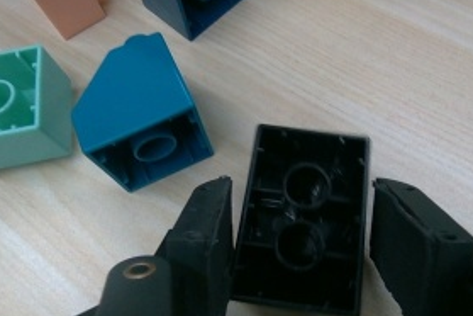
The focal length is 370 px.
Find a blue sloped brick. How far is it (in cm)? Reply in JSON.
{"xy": [141, 123], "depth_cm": 9.6}
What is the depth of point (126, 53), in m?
0.105
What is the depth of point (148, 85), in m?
0.100
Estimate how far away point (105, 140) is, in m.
0.094
